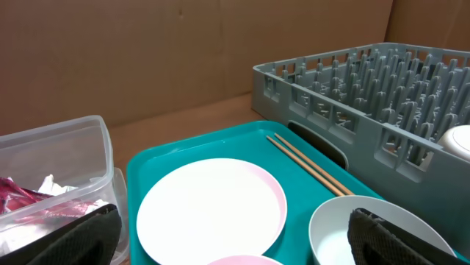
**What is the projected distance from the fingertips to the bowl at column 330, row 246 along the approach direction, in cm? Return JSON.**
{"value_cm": 10.8}

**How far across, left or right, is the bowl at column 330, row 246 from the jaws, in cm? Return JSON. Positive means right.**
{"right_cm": 10.5}

